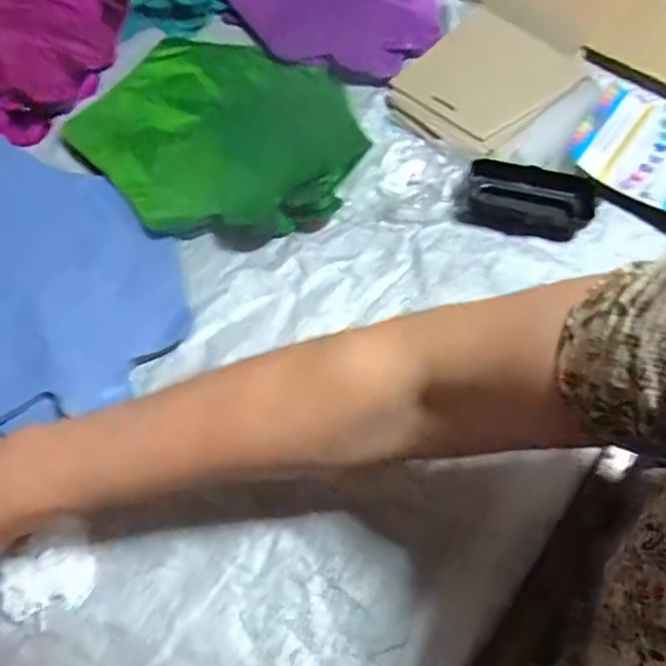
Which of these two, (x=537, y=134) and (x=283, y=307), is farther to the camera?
(x=537, y=134)

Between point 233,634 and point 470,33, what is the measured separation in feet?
2.132

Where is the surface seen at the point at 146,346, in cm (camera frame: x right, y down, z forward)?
(-13.7, 1.0, 42.1)

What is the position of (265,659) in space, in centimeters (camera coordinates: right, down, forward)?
(-4.0, 19.1, 33.4)

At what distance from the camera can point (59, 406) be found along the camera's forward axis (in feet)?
1.265

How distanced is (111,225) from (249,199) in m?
0.116

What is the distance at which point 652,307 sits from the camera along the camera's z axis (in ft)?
0.722

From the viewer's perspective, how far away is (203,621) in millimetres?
342

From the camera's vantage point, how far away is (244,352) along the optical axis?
1.405ft

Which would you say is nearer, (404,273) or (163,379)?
(163,379)

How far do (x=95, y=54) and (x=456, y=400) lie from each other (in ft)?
1.711

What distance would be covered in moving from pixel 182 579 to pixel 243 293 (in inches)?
8.25

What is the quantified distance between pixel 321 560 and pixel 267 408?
0.445 feet

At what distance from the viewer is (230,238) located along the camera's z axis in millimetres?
474

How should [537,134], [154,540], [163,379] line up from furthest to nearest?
1. [537,134]
2. [163,379]
3. [154,540]

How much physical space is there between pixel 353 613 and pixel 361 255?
0.269 metres

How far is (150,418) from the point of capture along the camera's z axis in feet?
0.947

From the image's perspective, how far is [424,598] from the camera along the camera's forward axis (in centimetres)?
34.6

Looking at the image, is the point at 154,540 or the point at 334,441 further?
the point at 154,540

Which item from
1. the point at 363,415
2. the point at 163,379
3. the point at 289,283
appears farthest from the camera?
the point at 289,283

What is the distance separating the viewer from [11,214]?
18.87 inches

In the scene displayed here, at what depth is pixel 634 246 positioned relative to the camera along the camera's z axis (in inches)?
19.71

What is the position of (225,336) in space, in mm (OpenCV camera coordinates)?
(-82, 3, 433)
